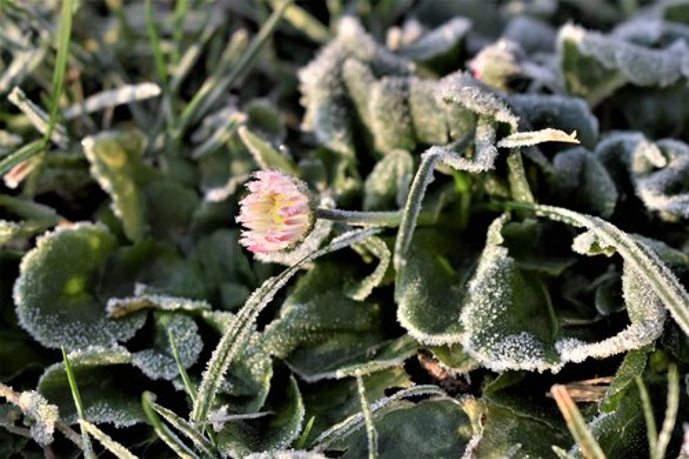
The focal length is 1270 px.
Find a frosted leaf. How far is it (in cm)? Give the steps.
Pixel: (525, 312)
Edge pixels: (462, 314), (663, 306)
Apparent size = sqrt((663 - 462)^2 + (314 - 306)^2) = 201 px
Actual size: about 3.5 cm
Distance from the camera = focal length * actual size / apparent size = 1270 * 3.5 / 201 = 22.1 cm
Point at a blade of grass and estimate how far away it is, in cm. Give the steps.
Pixel: (250, 320)
Edge pixels: (190, 416), (367, 229)
Apparent size = sqrt((367 - 190)^2 + (416 - 229)^2) = 257 px
Actual size: about 4.4 cm
Distance from the camera = focal length * actual size / apparent size = 1270 * 4.4 / 257 = 21.7 cm
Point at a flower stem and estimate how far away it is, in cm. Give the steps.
Pixel: (361, 217)
Edge pixels: (316, 214), (401, 219)
Apparent size = sqrt((401 - 316)^2 + (219 - 214)^2) = 85 px
Actual size: about 1.5 cm
Distance from the camera = focal length * actual size / apparent size = 1270 * 1.5 / 85 = 22.4 cm
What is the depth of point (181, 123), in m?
0.269
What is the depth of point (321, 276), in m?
0.239
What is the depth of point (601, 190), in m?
0.241
